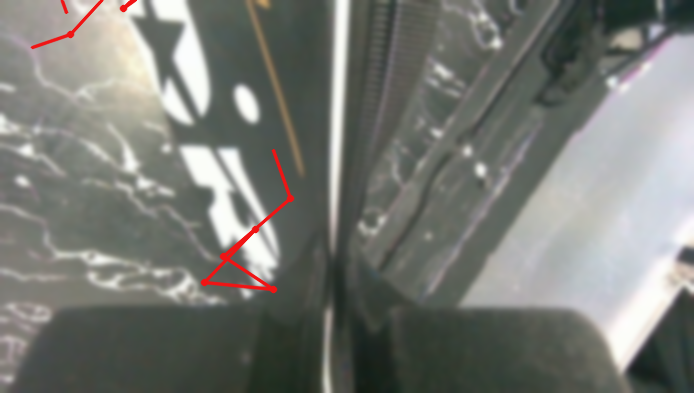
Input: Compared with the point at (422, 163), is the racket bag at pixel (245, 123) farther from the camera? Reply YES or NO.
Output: NO
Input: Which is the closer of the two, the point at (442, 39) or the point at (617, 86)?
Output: The point at (442, 39)
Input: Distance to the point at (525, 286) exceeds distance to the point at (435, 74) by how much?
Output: 13.2 centimeters
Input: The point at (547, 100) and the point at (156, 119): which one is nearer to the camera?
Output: The point at (156, 119)
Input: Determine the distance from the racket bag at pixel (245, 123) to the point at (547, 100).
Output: 32.2 centimeters
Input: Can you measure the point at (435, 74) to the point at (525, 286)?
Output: 30.3 centimeters
